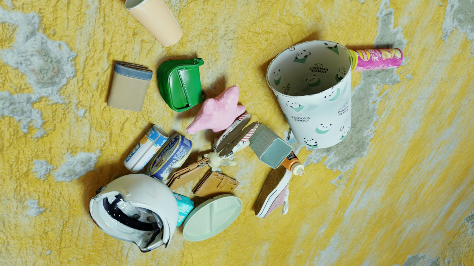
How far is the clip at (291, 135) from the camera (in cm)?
116.5
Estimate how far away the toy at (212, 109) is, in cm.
94.2
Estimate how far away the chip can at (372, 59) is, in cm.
110.8
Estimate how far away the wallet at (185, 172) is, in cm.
99.5
